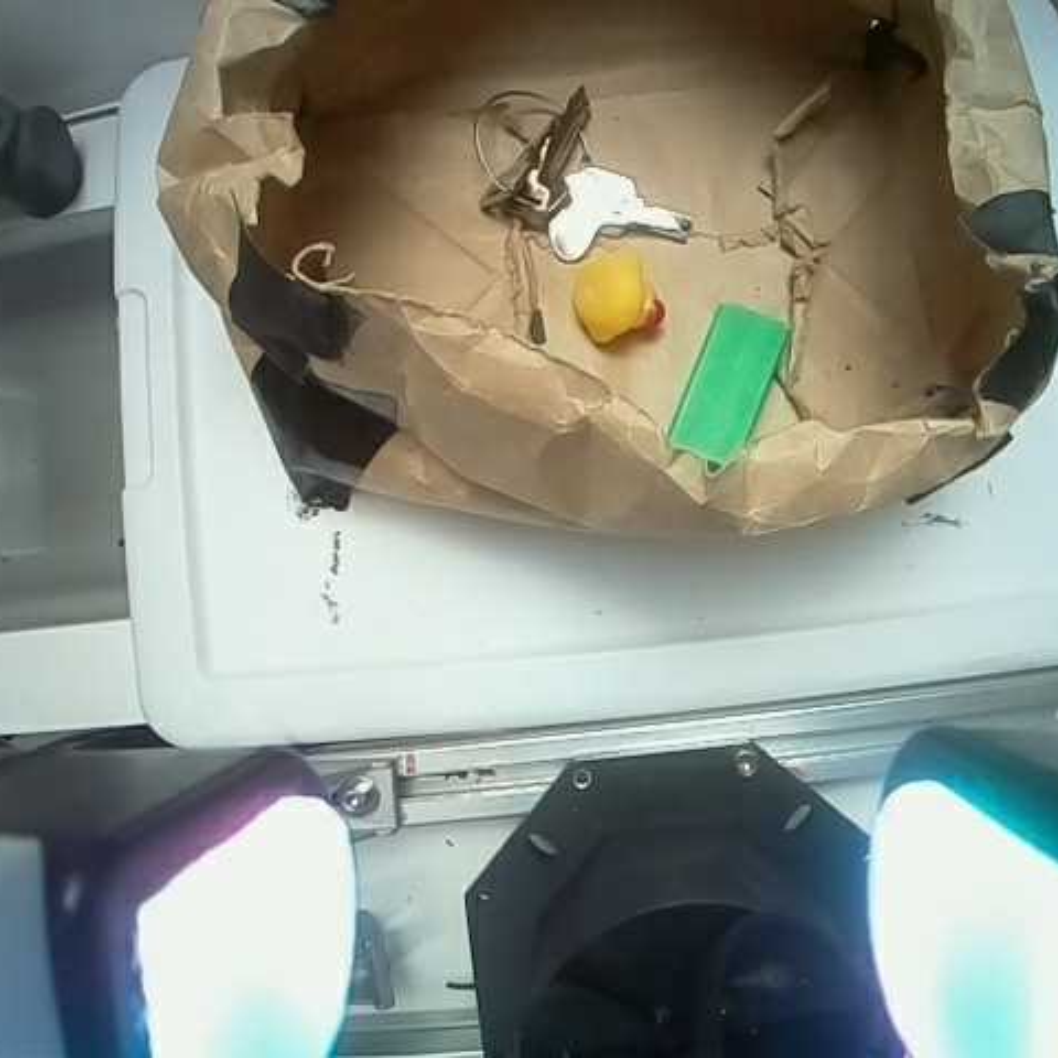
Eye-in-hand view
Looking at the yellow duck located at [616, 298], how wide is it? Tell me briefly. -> About 2.9 cm across.
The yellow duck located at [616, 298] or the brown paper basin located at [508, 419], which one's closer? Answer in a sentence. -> It looks like the brown paper basin is nearer.
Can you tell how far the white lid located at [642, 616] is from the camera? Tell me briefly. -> About 28.3 cm from the camera.
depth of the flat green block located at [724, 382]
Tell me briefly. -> Somewhere near 27.6 cm.
